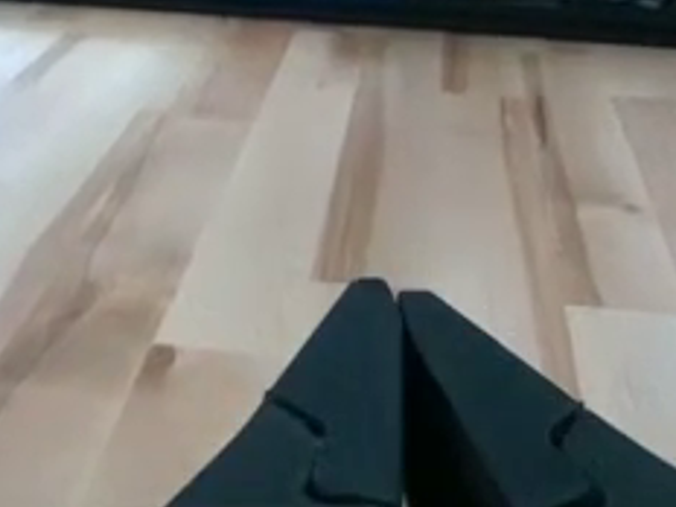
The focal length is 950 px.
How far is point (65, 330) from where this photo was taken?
11.84 inches

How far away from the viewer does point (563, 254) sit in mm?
351

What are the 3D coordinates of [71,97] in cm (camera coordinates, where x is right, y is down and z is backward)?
(-13.1, -7.7, -45.5)

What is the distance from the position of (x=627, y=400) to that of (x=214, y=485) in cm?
24.1

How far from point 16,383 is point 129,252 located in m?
0.075

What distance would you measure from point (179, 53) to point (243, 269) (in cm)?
21.8

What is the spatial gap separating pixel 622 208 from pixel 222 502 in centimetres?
34.5

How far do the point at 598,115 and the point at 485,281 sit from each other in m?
0.167

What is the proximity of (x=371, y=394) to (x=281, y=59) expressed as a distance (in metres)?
0.446

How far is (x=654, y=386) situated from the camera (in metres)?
0.292

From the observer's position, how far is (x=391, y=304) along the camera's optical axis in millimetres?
102

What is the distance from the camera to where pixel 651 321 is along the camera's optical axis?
31.9 centimetres

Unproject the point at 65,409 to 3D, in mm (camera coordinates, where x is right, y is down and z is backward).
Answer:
(-77, 44, -271)

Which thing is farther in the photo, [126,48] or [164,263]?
[126,48]

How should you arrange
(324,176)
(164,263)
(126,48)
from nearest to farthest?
(164,263) < (324,176) < (126,48)

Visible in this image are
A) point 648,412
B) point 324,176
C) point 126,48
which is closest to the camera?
point 648,412

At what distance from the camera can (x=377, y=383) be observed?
8.1 cm

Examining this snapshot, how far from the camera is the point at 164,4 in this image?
0.570 m

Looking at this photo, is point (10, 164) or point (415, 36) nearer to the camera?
point (10, 164)

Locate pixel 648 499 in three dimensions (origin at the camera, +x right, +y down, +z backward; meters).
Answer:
(0.020, 0.016, -0.064)

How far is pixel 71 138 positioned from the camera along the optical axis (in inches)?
16.41

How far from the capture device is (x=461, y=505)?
7.8 cm

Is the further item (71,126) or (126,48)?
(126,48)
